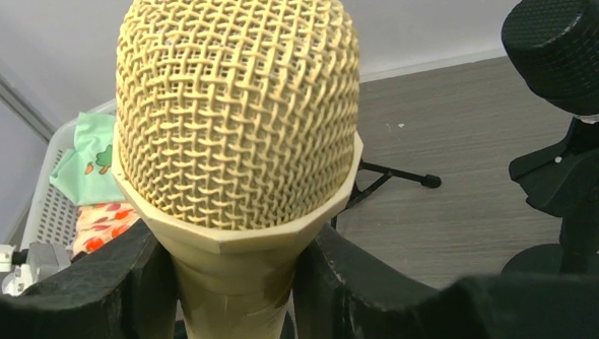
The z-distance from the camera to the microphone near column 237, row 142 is 7.3 cm.
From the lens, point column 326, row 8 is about 7.9 cm away.
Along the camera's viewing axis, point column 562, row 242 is 35.3 cm out.
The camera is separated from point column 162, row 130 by 7.4 cm.
